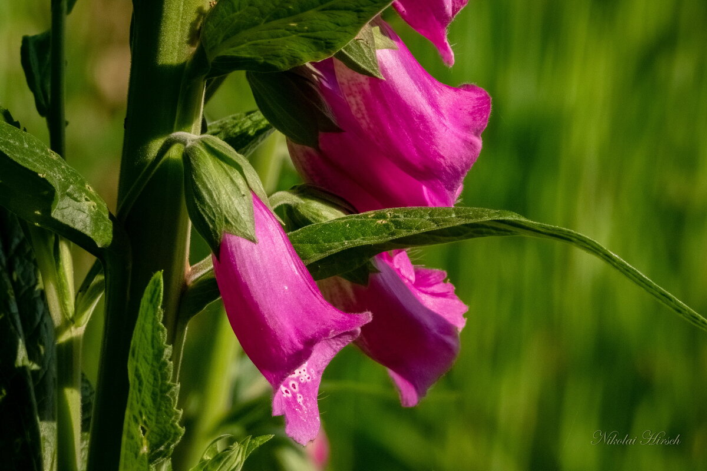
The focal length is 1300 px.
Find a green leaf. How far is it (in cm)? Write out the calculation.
Location: (219, 190)
Edges: (205, 136), (232, 234)
Size in pixels = sqrt((232 - 205)^2 + (234 - 136)^2) = 102 px
Physical size ≈ 1.8 cm
Depth = focal length * physical size / size in pixels = 1300 * 1.8 / 102 = 22.9 cm
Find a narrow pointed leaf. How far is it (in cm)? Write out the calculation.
Location: (38, 68)
Edges: (35, 35), (41, 115)
Size in pixels = sqrt((41 - 35)^2 + (115 - 35)^2) = 80 px
Physical size ≈ 1.8 cm
Depth = focal length * physical size / size in pixels = 1300 * 1.8 / 80 = 29.2 cm
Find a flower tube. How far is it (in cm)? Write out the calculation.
Location: (281, 319)
Edges: (254, 195), (317, 430)
Size in pixels = sqrt((317 - 254)^2 + (430 - 195)^2) = 243 px
Physical size ≈ 4.4 cm
Depth = focal length * physical size / size in pixels = 1300 * 4.4 / 243 = 23.5 cm
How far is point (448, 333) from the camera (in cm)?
28.1
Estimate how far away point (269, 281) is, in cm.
23.4
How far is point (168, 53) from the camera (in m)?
0.231
